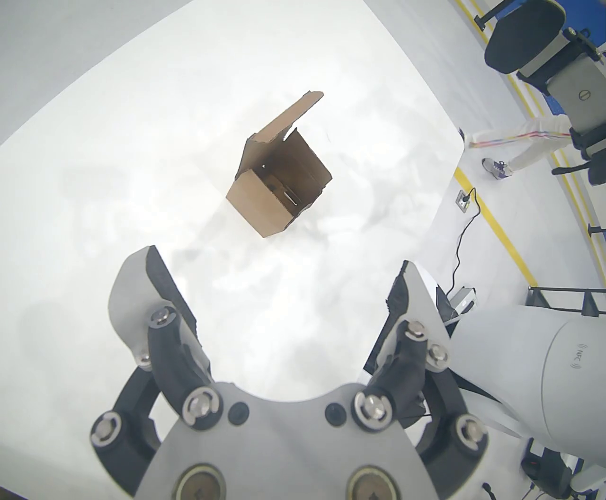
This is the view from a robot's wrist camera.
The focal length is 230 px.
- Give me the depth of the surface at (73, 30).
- About 74.7 centimetres.
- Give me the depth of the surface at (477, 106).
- About 168.9 centimetres.
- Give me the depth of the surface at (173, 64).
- About 29.5 centimetres.
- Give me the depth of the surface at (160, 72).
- About 28.8 centimetres.
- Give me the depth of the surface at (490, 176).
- About 166.7 centimetres.
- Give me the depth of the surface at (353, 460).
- About 4.9 centimetres.
